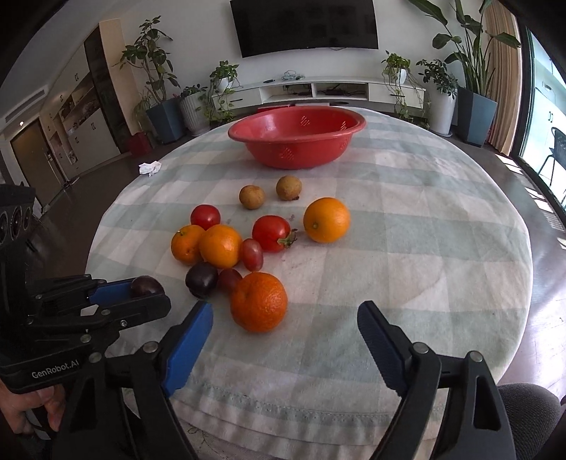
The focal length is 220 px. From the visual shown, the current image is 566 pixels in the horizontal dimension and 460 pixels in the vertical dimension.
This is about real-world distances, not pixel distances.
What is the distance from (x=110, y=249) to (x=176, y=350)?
0.257 metres

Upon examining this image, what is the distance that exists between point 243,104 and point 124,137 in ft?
6.650

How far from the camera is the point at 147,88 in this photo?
1.714 m

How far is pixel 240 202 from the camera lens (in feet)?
0.759

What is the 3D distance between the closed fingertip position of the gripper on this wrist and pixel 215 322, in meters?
0.059

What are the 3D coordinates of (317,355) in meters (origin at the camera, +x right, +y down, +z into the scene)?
(0.021, 0.069, 0.123)

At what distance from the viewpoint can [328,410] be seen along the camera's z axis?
0.318ft

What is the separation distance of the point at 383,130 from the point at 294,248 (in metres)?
0.352

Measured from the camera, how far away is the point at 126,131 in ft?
7.147

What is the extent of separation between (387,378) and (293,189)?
0.195 metres

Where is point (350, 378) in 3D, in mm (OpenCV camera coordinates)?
(40, 80, 109)

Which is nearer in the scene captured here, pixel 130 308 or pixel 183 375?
pixel 183 375

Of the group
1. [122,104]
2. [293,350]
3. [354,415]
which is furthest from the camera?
[122,104]

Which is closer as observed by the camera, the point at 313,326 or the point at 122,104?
the point at 313,326

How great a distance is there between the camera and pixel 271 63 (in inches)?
64.47

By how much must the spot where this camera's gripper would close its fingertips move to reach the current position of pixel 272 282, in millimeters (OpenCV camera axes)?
(-8, -14, 6)

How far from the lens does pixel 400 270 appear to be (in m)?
0.156

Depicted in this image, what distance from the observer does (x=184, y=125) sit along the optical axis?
2.136 metres

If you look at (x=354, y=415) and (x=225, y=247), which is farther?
(x=225, y=247)

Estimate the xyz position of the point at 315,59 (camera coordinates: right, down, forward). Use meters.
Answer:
(0.309, -1.842, 1.546)

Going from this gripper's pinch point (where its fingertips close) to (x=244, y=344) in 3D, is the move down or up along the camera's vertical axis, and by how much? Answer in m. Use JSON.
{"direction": "down", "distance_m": 0.030}

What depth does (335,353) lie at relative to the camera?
4.80 inches

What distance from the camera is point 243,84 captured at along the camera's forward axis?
6.048 ft

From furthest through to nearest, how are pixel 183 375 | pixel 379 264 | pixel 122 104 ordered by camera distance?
pixel 122 104, pixel 379 264, pixel 183 375

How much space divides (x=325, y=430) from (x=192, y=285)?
0.133 m

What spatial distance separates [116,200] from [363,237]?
0.417 m

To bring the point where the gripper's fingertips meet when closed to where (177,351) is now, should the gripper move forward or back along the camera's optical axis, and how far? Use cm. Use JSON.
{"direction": "back", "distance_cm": 5.9}
